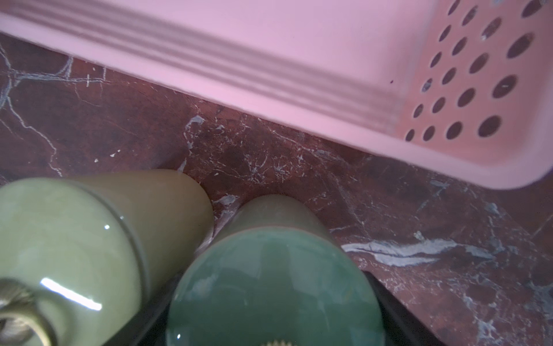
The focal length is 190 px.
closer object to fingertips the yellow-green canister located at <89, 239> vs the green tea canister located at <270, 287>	the green tea canister
